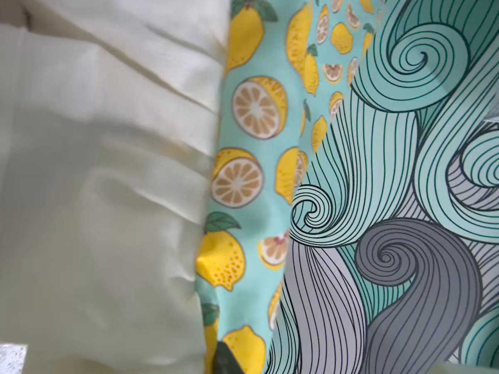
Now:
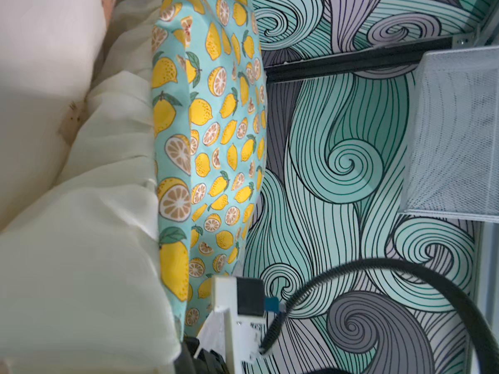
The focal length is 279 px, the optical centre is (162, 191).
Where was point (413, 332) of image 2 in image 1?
[463, 265]
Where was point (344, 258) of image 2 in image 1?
[391, 180]
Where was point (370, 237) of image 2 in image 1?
[430, 154]
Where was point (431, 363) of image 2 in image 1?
[478, 299]
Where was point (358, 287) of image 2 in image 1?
[402, 214]
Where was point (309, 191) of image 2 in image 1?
[359, 96]
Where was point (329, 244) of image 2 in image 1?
[374, 163]
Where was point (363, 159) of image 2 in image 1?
[441, 51]
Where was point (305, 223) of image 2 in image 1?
[346, 137]
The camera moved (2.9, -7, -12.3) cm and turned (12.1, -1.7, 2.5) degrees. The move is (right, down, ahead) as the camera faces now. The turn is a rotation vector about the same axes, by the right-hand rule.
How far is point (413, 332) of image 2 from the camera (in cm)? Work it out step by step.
Same point in image 1: (463, 265)
Lens distortion: small, but non-square pixels can throw off triangulation
Depth ≈ 52.2 cm
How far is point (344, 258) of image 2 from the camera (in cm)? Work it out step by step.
Same point in image 1: (391, 180)
Lens distortion: small
Corrected for the turn = (391, 180) rotated by (-12.1, 1.7, -2.5) degrees = (408, 229)
Disparity in x = 408 - 344 = 64 px
Pixels from centre = 408 - 162 = 246 px
Depth = (focal length × move right - pixels from centre × move ahead) / disparity = (279 × 2.9 - 246 × (-12.3)) / 64 = (809.1 - (-3025.8)) / 64 = 3834.9 / 64 = 59.9 cm
